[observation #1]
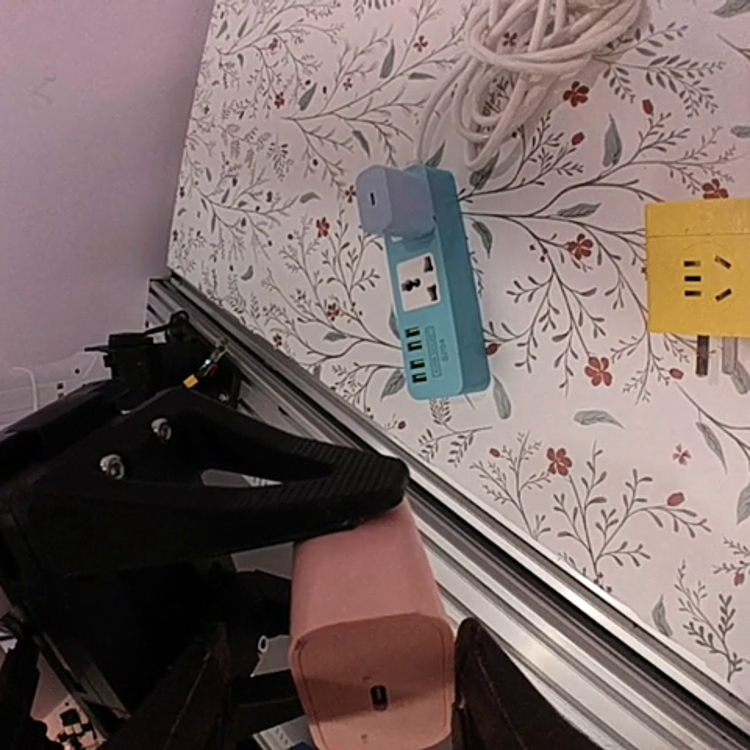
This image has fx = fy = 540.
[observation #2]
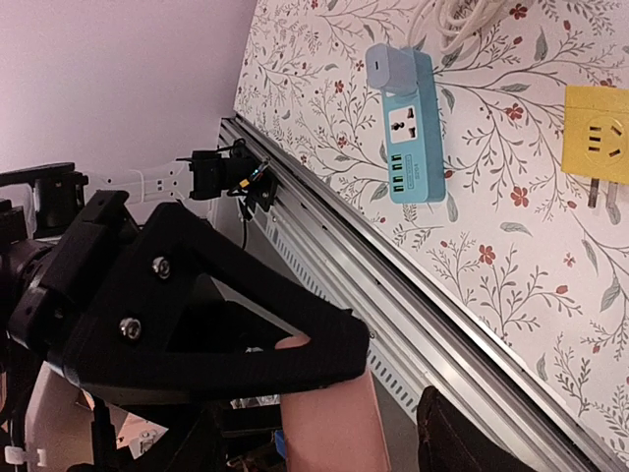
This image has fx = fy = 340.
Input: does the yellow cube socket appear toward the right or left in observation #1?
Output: right
